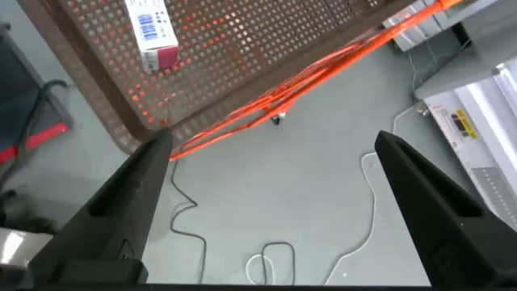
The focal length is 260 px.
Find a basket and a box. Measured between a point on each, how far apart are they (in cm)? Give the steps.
Basket: pixel (266, 48), depth ~ 40.5 cm
Box: pixel (152, 29), depth ~ 29.3 cm
Gap across the image ~ 13.3 cm
Depth gap = 40.5 - 29.3 = 11.2 cm
Total distance = sqrt(gap across the image**2 + depth gap**2) = sqrt(13.3**2 + 11.2**2) = 17.4 cm
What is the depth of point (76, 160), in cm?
99.6
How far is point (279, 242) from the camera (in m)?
1.16
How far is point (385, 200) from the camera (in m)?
1.31
